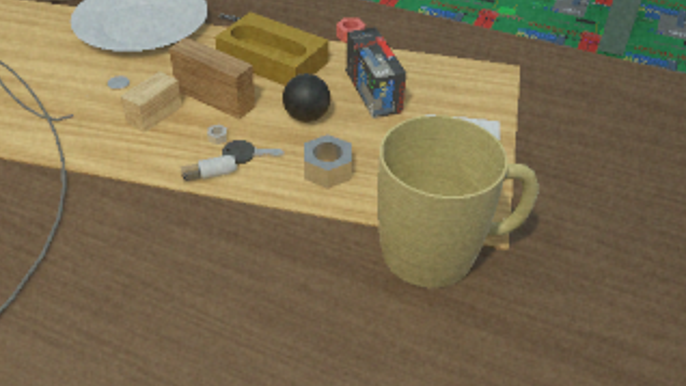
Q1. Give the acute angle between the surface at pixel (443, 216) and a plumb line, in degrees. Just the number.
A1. 1

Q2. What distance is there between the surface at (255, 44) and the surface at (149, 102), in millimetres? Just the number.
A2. 146

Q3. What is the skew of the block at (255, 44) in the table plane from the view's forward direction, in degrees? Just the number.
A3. 60

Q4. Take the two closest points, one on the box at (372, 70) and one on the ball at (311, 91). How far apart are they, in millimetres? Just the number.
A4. 35

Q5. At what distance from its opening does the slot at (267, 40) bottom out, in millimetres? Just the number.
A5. 16

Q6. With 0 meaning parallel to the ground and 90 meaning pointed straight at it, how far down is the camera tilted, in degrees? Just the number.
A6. 44

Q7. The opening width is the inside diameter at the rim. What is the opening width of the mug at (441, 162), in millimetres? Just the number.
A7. 78

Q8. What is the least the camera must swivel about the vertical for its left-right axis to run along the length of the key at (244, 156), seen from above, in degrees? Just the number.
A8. 8

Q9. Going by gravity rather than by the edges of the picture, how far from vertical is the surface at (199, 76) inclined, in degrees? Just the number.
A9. 1

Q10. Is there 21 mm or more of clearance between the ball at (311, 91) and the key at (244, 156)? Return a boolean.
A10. true

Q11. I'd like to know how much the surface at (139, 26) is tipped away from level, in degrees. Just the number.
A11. 0

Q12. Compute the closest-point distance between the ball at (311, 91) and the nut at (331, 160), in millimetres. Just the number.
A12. 31

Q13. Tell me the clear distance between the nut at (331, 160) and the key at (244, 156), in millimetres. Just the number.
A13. 19

